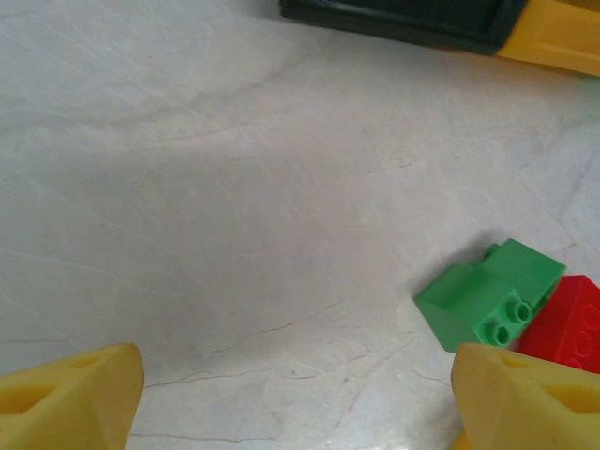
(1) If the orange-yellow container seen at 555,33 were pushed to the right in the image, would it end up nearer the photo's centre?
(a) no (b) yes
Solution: (a) no
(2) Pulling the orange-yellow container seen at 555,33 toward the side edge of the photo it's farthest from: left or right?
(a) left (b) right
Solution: (a) left
